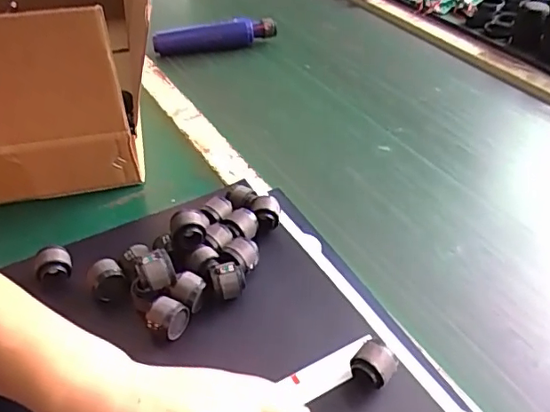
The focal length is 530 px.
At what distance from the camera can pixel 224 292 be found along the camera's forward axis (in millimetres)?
435

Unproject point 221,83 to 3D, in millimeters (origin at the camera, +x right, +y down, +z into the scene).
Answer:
(-78, -179, 775)

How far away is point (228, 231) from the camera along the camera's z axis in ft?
1.578

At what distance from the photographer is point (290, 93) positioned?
74.6cm

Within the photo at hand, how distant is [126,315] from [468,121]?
0.489 m

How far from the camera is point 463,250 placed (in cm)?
51.3

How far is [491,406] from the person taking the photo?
1.268 ft

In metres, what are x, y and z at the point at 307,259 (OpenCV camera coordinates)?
(0.030, 0.049, 0.481)

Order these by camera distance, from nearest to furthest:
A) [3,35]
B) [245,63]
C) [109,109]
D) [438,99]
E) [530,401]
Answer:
[530,401] < [3,35] < [109,109] < [438,99] < [245,63]

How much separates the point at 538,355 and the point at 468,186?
0.687 ft

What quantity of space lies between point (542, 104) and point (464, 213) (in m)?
0.262

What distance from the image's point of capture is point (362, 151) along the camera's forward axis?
62.8 centimetres

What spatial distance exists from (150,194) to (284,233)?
0.502ft

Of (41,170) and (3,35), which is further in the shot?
(41,170)

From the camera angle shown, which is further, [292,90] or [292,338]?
[292,90]

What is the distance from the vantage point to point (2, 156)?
50.5 centimetres

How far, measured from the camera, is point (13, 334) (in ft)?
1.067

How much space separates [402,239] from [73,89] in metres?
0.343

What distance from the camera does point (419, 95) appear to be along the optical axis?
0.719 m

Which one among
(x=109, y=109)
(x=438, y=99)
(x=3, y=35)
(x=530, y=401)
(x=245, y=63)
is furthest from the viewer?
(x=245, y=63)

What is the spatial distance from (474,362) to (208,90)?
519 millimetres

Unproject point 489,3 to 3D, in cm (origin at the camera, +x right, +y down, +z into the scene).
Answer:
(37.8, -35.6, 94.1)

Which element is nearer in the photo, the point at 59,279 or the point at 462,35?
the point at 59,279
